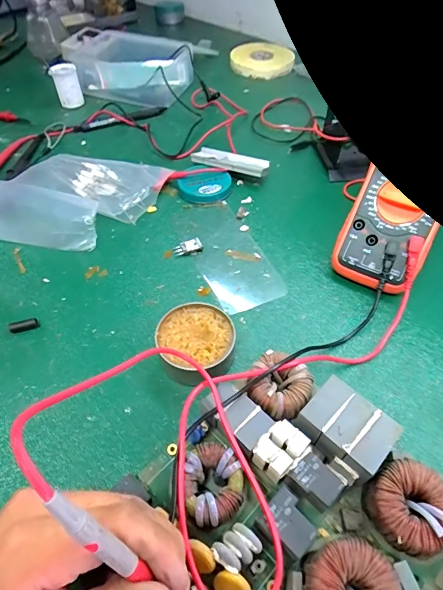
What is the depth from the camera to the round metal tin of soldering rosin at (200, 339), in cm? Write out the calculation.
Edge pixels: (192, 302), (192, 386)
Real span across the line of sight ≈ 6.9 cm
Span in pixels = 386 - 302 = 84 px
Focal length ≈ 390 px
Distance = focal length · real span / span in pixels = 390 · 6.9 / 84 = 32.0 cm
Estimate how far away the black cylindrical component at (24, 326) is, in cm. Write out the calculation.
Edge pixels: (9, 329), (39, 322)
Real span across the line of sight ≈ 2.8 cm
Span in pixels = √((39 - 9)² + (329 - 322)²) = 31 px
Distance = focal length · real span / span in pixels = 390 · 2.8 / 31 = 35.2 cm
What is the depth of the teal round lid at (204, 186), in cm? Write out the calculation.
Edge pixels: (178, 192), (232, 184)
Real span across the line of sight ≈ 6.5 cm
Span in pixels = √((232 - 178)² + (192 - 184)²) = 55 px
Distance = focal length · real span / span in pixels = 390 · 6.5 / 55 = 46.1 cm
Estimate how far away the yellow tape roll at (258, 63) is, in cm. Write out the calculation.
Edge pixels: (229, 57), (294, 62)
Real span across the line of sight ≈ 11.7 cm
Span in pixels = √((294 - 229)² + (62 - 57)²) = 65 px
Distance = focal length · real span / span in pixels = 390 · 11.7 / 65 = 70.2 cm
